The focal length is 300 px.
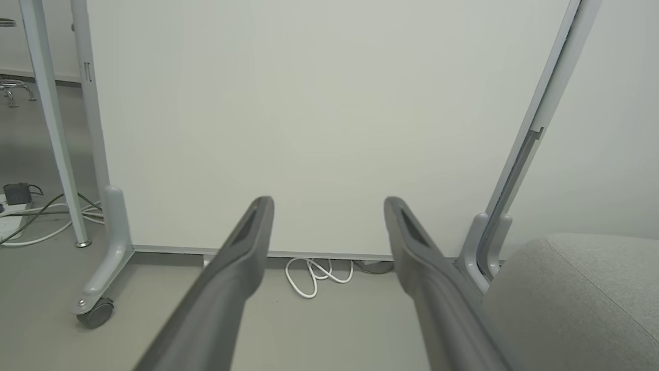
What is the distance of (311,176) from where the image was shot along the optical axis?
0.728 metres

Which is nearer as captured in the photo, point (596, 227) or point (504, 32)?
point (504, 32)

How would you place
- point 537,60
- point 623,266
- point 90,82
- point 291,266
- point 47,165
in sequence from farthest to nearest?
1. point 47,165
2. point 291,266
3. point 537,60
4. point 90,82
5. point 623,266

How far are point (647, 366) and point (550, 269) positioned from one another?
0.192 m

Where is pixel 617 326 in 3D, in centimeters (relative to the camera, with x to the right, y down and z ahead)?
(40.7, 20.1, 38.7)

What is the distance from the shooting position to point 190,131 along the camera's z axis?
0.653 m

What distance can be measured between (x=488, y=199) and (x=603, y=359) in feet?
1.571

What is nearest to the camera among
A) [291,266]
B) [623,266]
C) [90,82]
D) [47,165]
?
[623,266]

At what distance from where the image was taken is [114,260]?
710 mm

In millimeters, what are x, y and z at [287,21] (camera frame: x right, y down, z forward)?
(-82, -321, 576)

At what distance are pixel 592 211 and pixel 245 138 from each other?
104.0 centimetres

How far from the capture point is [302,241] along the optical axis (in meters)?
0.812

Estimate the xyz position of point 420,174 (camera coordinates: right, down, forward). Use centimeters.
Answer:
(23.7, -2.8, 75.6)

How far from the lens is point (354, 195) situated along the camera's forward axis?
76.4 cm

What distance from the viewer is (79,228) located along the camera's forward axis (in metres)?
0.832

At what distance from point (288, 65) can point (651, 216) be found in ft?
4.071

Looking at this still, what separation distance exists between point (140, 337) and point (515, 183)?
3.243 ft

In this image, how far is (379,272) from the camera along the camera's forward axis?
903 mm

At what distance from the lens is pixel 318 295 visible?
2.621 ft

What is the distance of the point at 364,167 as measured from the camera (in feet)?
2.402

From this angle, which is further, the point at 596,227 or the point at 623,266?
the point at 596,227

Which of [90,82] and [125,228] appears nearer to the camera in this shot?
[90,82]

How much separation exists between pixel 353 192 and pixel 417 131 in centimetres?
21.8
